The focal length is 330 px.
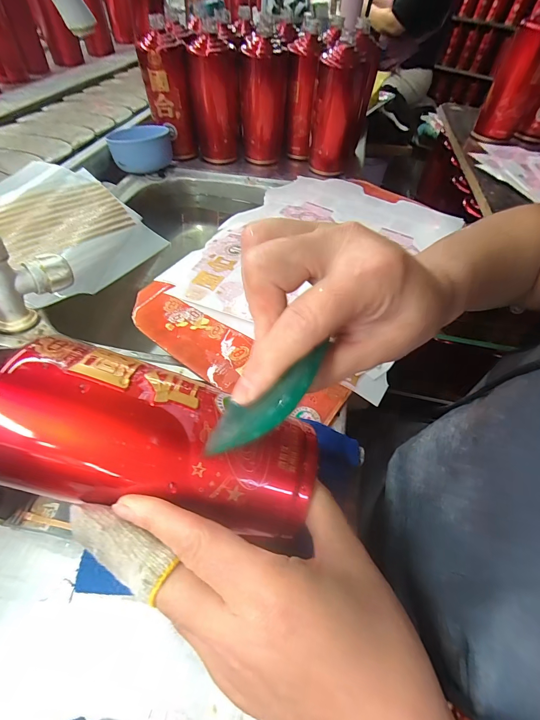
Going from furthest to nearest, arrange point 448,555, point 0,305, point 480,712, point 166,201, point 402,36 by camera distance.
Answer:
point 402,36 > point 166,201 > point 0,305 > point 448,555 > point 480,712

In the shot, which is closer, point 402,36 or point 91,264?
point 91,264

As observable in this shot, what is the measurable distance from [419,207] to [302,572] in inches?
23.35

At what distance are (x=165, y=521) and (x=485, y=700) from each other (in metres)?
0.157

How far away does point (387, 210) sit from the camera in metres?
0.539

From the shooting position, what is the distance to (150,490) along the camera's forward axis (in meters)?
0.161

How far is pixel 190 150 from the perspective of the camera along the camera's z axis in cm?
62.2

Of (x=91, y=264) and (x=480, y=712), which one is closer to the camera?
(x=480, y=712)

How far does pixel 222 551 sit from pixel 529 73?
827 mm

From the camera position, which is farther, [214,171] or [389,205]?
[214,171]

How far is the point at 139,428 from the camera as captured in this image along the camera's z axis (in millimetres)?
176

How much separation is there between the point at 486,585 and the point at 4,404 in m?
0.246

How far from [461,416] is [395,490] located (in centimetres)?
8.8

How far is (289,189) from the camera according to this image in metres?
0.574

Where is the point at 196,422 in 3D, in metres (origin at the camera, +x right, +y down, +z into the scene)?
(-0.038, 0.032, 0.168)

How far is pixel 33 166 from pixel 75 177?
6.0 cm

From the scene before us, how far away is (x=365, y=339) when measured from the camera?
15.9 cm

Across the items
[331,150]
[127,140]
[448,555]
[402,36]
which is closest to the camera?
[448,555]

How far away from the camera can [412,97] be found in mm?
1877

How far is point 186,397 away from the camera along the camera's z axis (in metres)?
0.175

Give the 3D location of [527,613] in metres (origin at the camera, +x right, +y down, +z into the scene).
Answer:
(0.107, 0.105, 0.135)

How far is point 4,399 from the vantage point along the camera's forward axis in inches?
6.39

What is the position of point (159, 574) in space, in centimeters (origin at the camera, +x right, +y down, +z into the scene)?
(-4.6, 9.0, 13.6)
